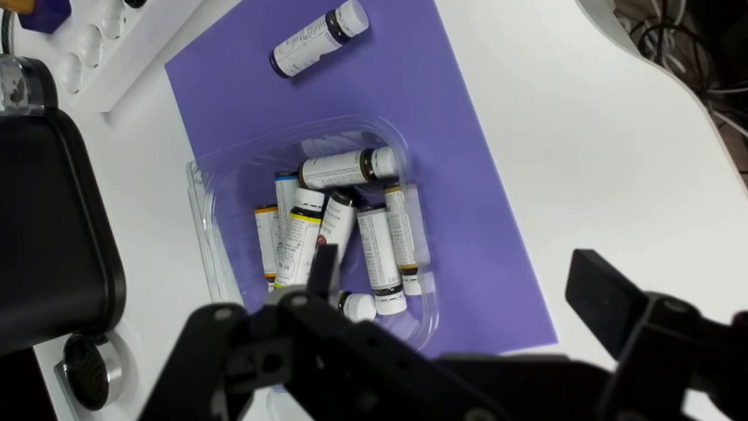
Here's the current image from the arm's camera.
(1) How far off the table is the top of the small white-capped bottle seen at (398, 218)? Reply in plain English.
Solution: Its top is 1 inch up.
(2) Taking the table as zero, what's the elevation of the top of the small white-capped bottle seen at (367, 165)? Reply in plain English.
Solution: Its top is 1 inch up.
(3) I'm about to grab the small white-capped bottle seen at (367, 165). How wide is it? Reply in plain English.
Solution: 1 inch, roughly.
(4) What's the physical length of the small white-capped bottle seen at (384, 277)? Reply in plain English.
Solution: 3 inches or so.
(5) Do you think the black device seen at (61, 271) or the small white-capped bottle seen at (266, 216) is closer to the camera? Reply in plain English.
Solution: The small white-capped bottle is closest.
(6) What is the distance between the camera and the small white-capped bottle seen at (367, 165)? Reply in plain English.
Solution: It's 12 inches away.
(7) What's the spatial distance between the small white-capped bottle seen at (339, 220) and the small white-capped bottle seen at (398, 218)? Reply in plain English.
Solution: Roughly 2 inches in a straight line.
